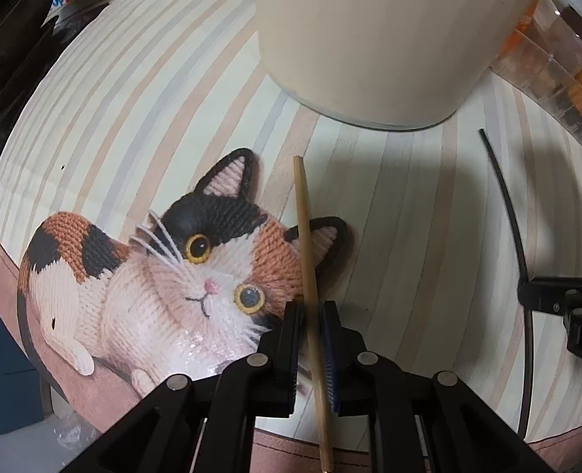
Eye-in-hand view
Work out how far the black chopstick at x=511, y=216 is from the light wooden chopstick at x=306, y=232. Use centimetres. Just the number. 14.5
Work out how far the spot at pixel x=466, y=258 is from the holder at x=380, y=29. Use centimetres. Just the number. 13.1
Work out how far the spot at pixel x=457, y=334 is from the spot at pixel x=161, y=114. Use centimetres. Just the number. 24.5
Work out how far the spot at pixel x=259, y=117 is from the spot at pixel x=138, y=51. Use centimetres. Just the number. 18.0
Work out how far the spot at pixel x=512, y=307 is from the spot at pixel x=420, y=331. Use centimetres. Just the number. 7.6
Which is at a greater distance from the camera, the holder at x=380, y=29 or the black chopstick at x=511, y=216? black chopstick
